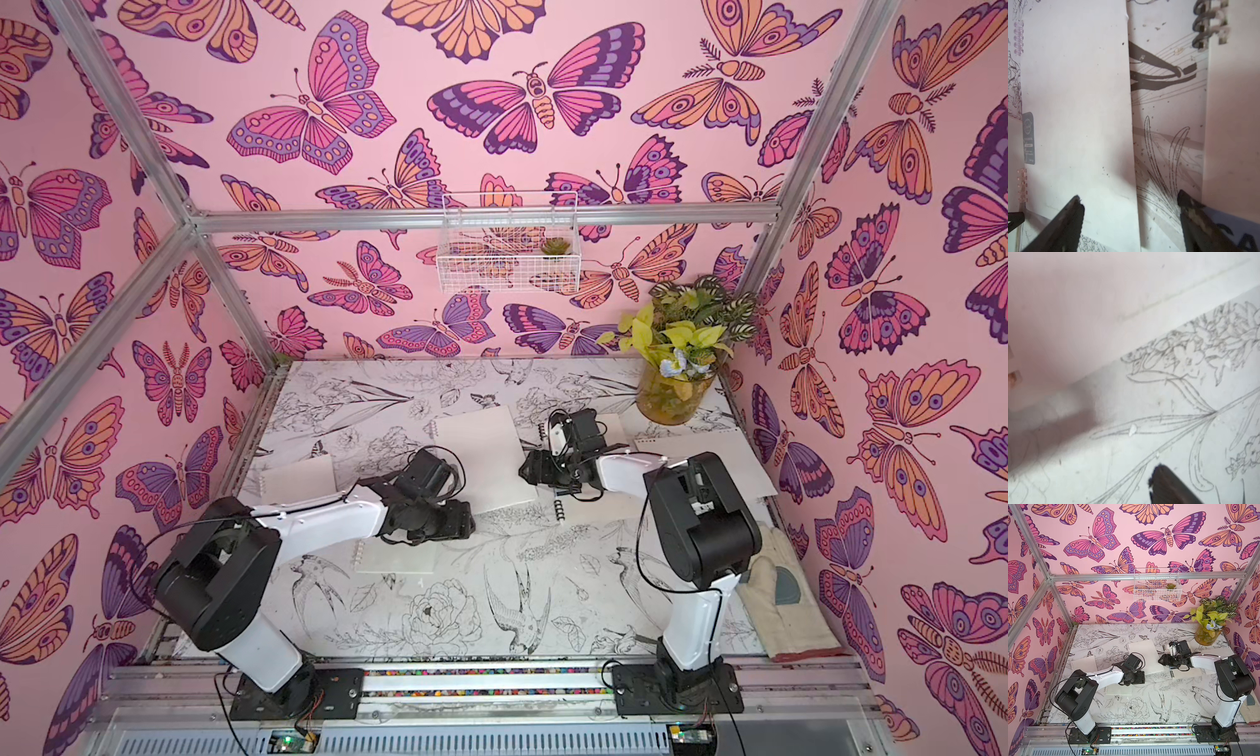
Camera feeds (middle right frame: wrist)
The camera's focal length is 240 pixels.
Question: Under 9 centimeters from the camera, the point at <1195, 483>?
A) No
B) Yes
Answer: A) No

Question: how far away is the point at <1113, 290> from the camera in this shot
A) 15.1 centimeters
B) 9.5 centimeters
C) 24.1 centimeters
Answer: B) 9.5 centimeters

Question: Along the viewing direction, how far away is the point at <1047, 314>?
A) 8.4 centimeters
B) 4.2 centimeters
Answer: A) 8.4 centimeters

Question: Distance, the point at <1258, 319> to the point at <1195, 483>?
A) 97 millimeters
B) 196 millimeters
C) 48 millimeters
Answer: A) 97 millimeters

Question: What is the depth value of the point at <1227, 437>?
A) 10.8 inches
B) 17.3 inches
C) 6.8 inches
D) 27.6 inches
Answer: C) 6.8 inches

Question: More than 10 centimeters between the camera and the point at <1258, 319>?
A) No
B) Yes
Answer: B) Yes

